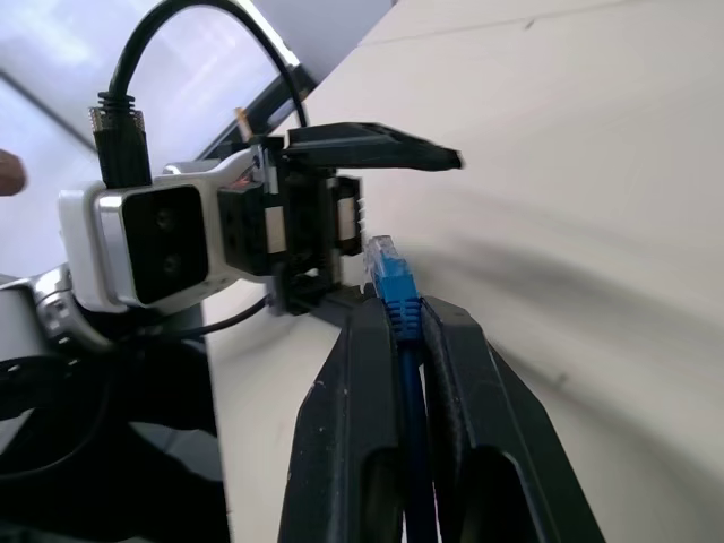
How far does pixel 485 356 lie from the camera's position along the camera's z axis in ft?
0.234

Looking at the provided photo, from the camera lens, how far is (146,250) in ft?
0.504

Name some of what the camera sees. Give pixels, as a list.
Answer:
- blue ethernet cable (391, 278)

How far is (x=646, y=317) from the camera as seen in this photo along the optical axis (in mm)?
153

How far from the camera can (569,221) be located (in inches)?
7.76

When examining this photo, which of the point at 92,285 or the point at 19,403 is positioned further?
the point at 19,403

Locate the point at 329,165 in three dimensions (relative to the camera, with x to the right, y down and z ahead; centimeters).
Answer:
(-1.0, -3.9, 16.4)

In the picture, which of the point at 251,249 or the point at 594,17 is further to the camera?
the point at 594,17

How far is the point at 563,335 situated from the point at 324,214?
0.345 ft

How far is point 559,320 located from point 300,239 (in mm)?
107

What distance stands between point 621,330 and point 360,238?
10.9cm

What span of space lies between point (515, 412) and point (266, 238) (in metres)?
0.130

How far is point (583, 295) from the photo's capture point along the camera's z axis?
6.78 inches

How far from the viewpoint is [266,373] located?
0.905 ft

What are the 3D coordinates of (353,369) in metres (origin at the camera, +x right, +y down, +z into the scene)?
(-0.001, 0.015, 0.069)

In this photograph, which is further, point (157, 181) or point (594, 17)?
point (594, 17)

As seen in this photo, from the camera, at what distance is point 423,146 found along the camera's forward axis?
13.8 centimetres

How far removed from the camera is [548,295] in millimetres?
182
